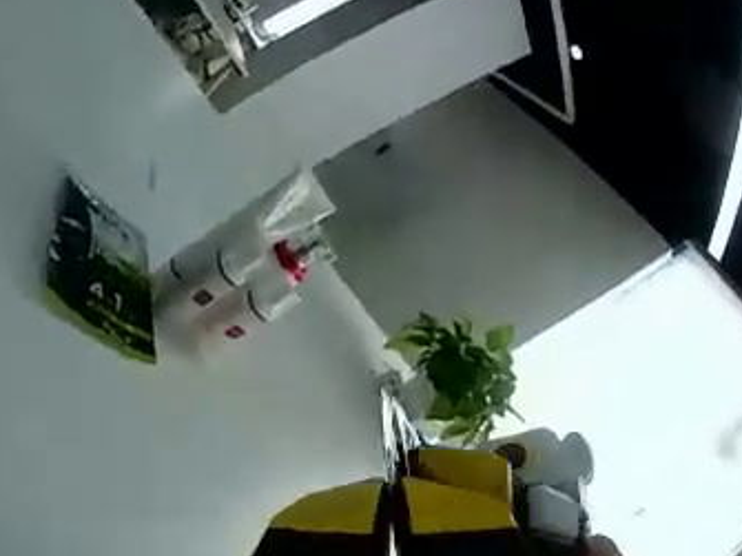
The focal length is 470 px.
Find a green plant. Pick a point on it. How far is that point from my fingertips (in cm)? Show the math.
Where the fingertips would meet: at (376, 447), depth ~ 12.4 cm
Green plant: at (470, 375), depth ~ 114.4 cm
Ahead = object depth - fingertip depth = 114.4 - 12.4 = 102.0 cm
Right of the fingertips ~ 21.6 cm
Down from the fingertips ~ 22.2 cm
Total distance = sqrt(ahead**2 + right**2 + down**2) = sqrt(102.0**2 + 21.6**2 + 22.2**2) = 106.6 cm
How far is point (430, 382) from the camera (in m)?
1.156
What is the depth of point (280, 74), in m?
2.564
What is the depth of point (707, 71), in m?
1.864
